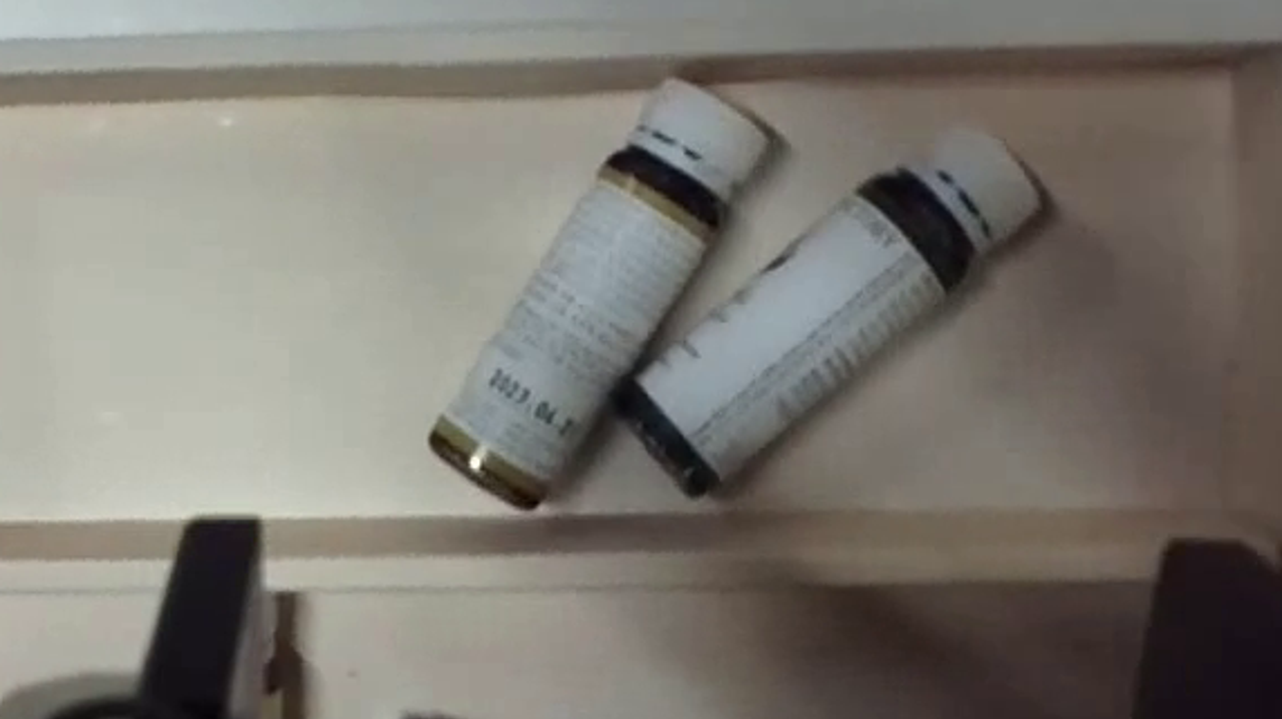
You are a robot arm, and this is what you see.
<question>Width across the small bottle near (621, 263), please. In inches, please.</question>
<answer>0.9 inches</answer>
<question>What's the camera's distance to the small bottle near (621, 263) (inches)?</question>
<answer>11.0 inches</answer>
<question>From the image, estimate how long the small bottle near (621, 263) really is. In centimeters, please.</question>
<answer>7.7 centimeters</answer>
